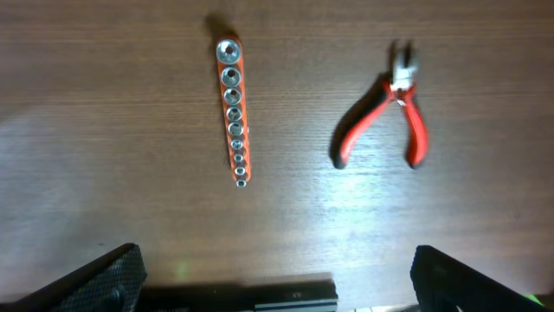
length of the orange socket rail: 12.2 cm.
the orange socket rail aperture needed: 1.7 cm.
